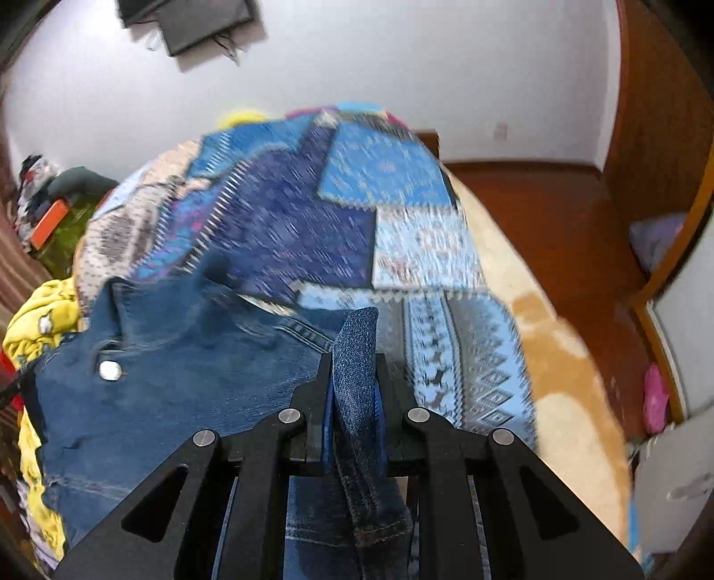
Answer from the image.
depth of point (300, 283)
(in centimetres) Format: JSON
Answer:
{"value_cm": 27.0}
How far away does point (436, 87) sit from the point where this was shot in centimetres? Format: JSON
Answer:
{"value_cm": 92.8}
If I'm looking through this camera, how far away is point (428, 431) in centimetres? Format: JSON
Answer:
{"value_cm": 6.9}
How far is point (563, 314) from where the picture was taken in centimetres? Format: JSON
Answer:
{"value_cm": 72.7}
